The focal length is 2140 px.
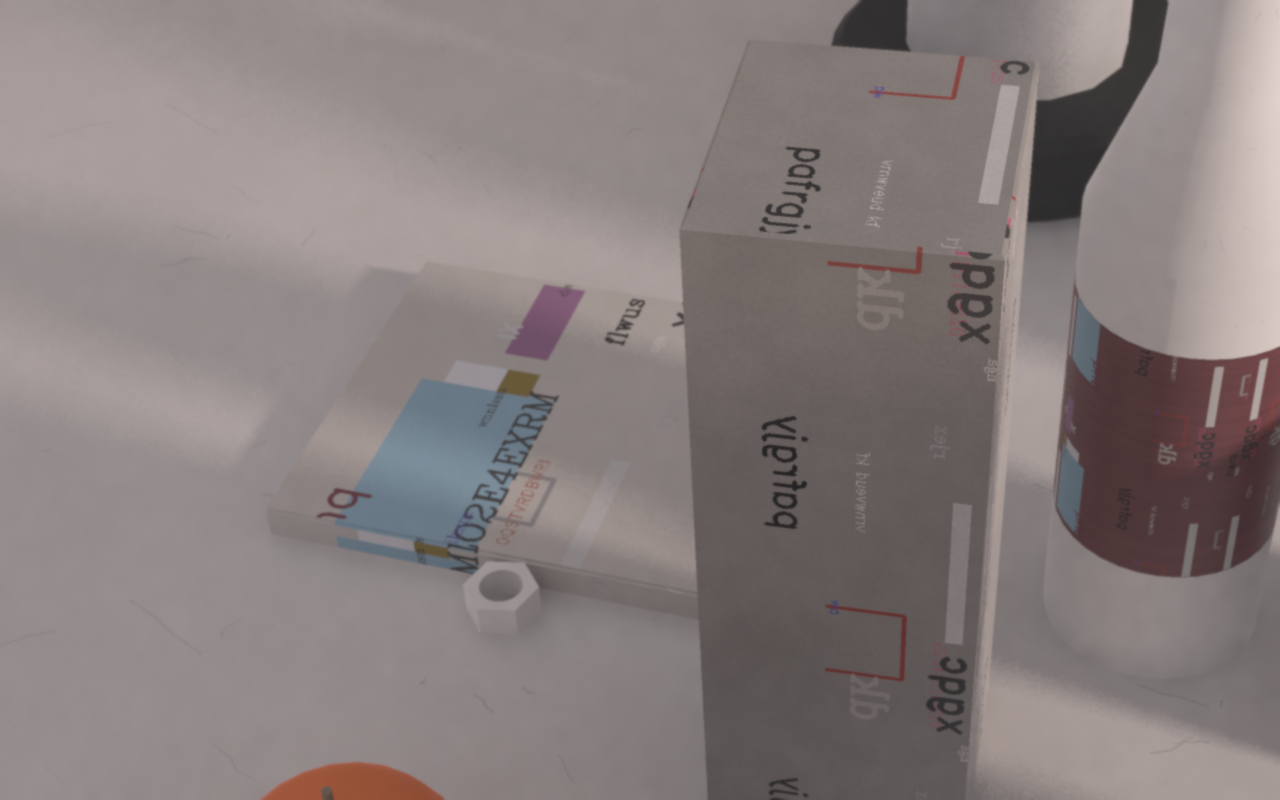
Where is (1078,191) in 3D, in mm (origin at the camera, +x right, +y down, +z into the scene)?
(152, -72, 742)

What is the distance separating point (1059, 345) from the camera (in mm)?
702

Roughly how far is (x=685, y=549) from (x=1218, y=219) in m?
0.196

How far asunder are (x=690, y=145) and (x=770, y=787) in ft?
1.096

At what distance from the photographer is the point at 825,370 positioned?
1.433ft

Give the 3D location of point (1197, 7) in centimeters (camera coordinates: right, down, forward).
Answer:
(12.4, -8.8, 47.7)

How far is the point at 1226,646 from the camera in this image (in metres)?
0.590

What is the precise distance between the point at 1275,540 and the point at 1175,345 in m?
0.139

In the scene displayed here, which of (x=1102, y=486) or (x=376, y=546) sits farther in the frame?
(x=376, y=546)

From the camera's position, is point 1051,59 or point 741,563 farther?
point 1051,59

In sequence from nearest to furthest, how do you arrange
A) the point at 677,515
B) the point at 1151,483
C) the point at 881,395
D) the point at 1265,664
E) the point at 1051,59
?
the point at 881,395 → the point at 1151,483 → the point at 1265,664 → the point at 677,515 → the point at 1051,59

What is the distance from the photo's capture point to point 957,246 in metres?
0.411

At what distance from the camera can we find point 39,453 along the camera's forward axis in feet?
2.258

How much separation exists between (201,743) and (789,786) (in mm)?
171

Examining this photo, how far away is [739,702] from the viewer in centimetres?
51.0

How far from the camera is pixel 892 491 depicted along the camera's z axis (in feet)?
1.490

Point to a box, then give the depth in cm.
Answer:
(853, 414), 44.3 cm

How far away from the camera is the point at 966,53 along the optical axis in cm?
74.6
